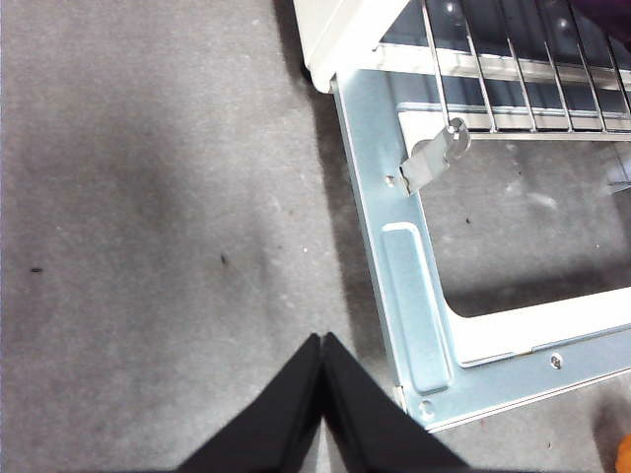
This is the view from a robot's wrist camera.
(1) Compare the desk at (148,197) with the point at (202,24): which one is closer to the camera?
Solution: the desk at (148,197)
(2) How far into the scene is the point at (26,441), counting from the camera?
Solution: approximately 165 mm
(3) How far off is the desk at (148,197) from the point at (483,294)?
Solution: approximately 188 mm
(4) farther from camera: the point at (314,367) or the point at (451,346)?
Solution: the point at (451,346)
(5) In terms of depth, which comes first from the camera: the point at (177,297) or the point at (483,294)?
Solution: the point at (177,297)
